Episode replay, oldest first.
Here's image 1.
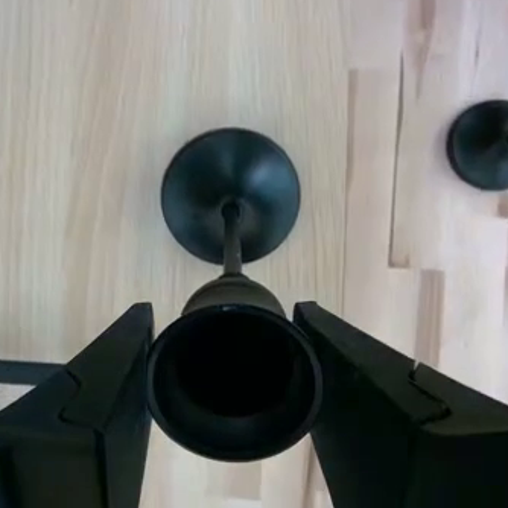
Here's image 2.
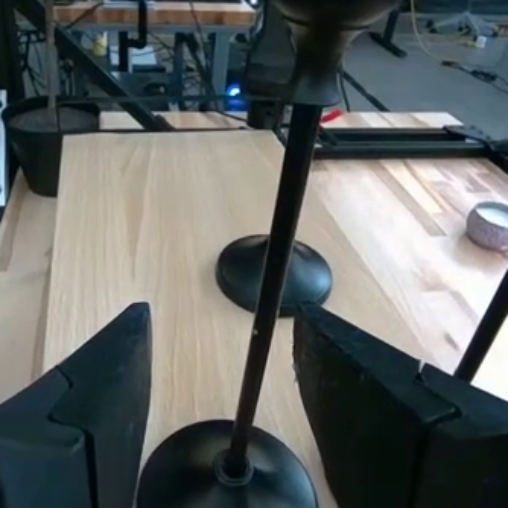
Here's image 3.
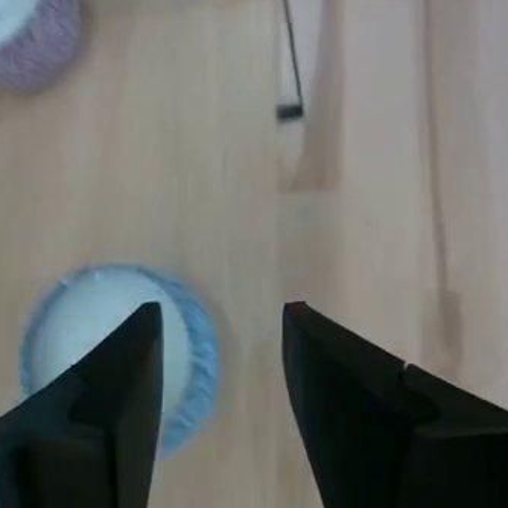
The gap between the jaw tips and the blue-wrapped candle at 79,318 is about 6.0 centimeters.
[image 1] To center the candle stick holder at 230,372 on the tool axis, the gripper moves 0.2 centimeters to the left and 0.3 centimeters down.
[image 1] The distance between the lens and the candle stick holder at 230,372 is 9.9 centimeters.
